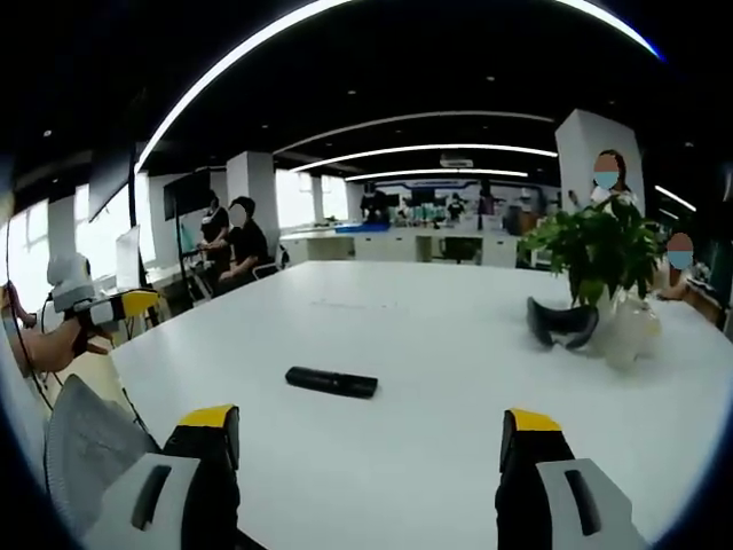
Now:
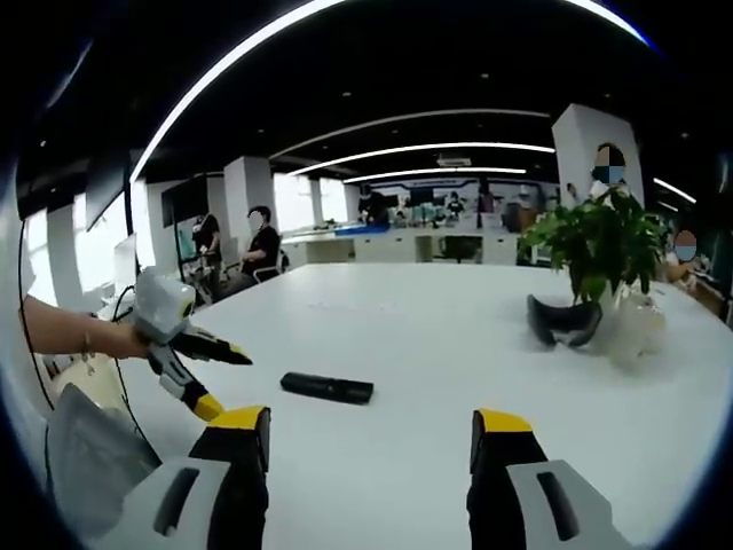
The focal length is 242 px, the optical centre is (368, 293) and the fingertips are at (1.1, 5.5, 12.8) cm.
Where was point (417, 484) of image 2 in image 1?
[423, 477]
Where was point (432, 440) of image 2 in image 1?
[436, 435]
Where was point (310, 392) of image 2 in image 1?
[315, 386]
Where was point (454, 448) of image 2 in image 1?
[459, 445]
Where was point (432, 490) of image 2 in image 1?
[438, 485]
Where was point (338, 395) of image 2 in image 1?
[342, 390]
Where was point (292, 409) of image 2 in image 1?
[298, 403]
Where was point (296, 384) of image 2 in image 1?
[300, 378]
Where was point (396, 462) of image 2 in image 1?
[401, 455]
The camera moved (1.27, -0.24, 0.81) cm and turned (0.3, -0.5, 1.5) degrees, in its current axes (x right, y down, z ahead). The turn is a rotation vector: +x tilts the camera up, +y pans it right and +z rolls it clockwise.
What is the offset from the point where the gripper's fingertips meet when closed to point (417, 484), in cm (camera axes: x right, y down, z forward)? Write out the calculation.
In image 1: (423, 477)
Lens distortion: too large to triangulate
Depth ≈ 18.5 cm
Right of the camera ≈ 5.0 cm
Down from the camera ≈ 19.3 cm
From the fingertips = (right, down, depth) − fingertips = (5.0, 19.3, 18.5) − (1.1, 5.5, 12.8) = (3.9, 13.8, 5.7) cm
Between the fingers? no
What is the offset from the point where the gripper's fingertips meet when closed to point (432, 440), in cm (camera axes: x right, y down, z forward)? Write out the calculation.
In image 1: (436, 435)
Lens distortion: large, but it mostly cancels out here
Without the rotation = (436, 435) rotated by (-0.3, 0.5, -1.5) degrees = (442, 435)
Shift in x = 442 − 432 = 10 px
Pixels from centre = 442 − 368 = 74 px
Depth = (focal length × move right − pixels from centre × move ahead) ÷ shift = (242 × 1.27 − 74 × 0.81) ÷ 10 = (307.34 − 59.94) ÷ 10 = 247.4 ÷ 10 = 24.7 cm
Right of the camera ≈ 7.7 cm
Down from the camera ≈ 17.9 cm
From the fingertips = (right, down, depth) − fingertips = (7.7, 17.9, 24.7) − (1.1, 5.5, 12.8) = (6.6, 12.4, 11.9) cm
Between the fingers? no
